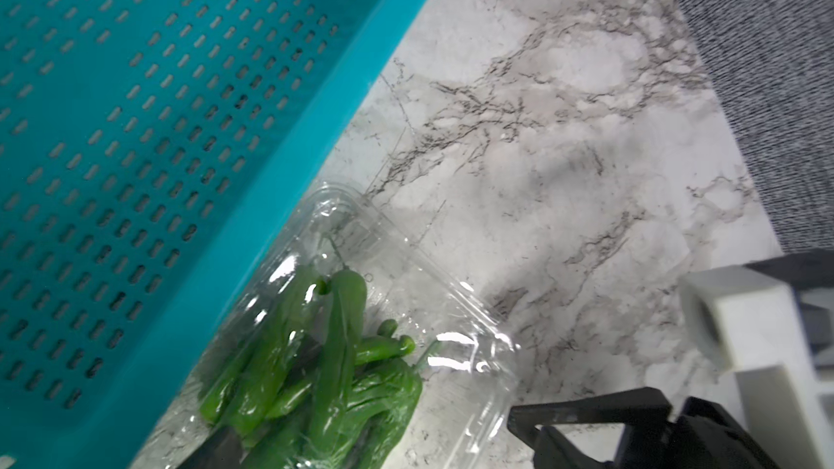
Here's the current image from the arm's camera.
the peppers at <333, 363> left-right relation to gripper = left
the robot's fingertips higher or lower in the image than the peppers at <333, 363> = lower
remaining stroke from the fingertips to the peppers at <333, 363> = 48 millimetres
